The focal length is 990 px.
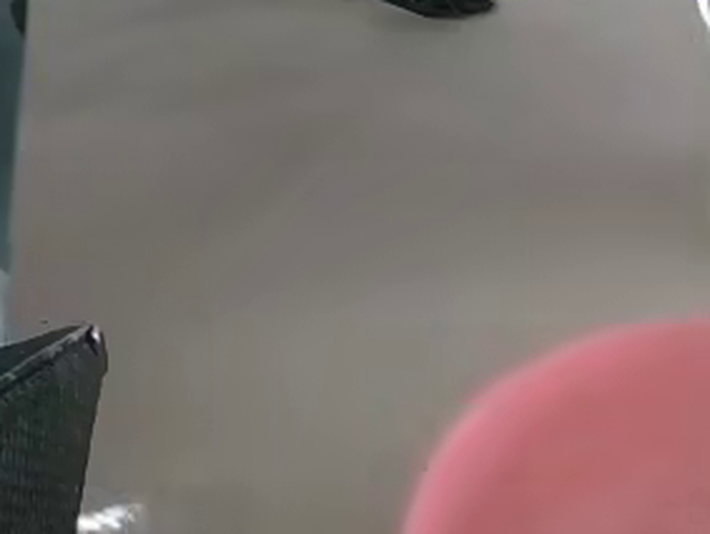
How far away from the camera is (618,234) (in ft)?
1.044

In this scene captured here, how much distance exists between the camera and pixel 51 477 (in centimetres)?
8.4

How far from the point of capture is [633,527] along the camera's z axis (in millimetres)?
222

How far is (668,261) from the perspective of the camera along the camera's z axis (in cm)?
30.7

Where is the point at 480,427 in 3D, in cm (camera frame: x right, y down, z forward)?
(2.6, 3.3, 20.1)

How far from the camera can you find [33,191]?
0.370m

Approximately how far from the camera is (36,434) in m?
0.081

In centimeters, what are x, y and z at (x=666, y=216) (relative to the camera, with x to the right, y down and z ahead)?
(10.1, -1.6, 32.2)

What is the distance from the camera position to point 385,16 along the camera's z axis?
443mm

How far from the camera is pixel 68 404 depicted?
9.0cm

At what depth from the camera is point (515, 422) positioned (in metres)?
0.209
